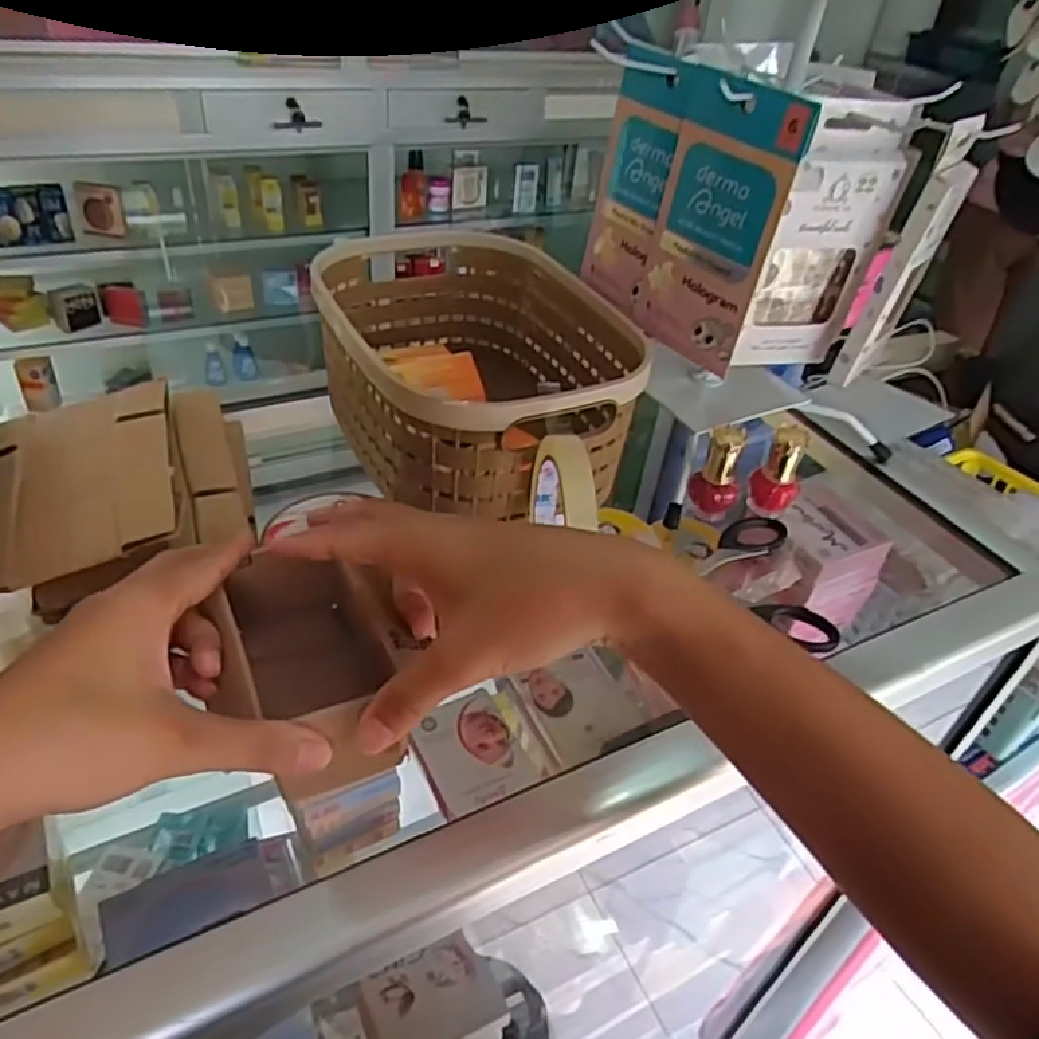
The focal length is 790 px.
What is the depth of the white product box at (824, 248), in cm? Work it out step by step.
Edges: (887, 98), (788, 365)
Real size ≈ 15.6 cm
Size in the image = √((887 − 788)² + (365 − 98)²) = 285 px
Distance = focal length × real size / size in the image = 790 × 15.6 / 285 = 43.2 cm
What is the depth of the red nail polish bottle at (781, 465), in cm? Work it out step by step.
Edges: (787, 423), (767, 518)
Real size ≈ 5.9 cm
Size in the image = √((787 − 767)² + (518 − 423)²) = 97 px
Distance = focal length × real size / size in the image = 790 × 5.9 / 97 = 48.1 cm
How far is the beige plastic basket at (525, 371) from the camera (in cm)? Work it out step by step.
Edges: (323, 357), (652, 357)
Real size ≈ 20.9 cm
Size in the image = 652 − 323 = 329 px
Distance = focal length × real size / size in the image = 790 × 20.9 / 329 = 50.2 cm
